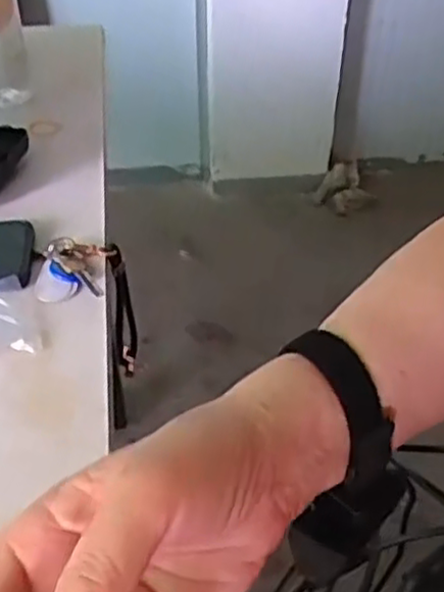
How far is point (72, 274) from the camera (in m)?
0.527
